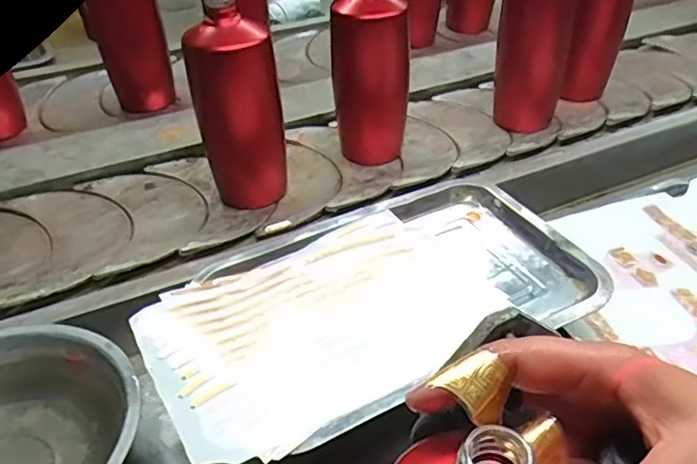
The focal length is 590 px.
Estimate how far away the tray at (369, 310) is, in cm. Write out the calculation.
Endpoints: (174, 430), (584, 250)
Real size ≈ 36.5 cm
Apparent size = √((584 − 174)² + (430 − 250)²) = 448 px
Depth = focal length × real size ÷ apparent size = 590 × 36.5 ÷ 448 = 48.1 cm
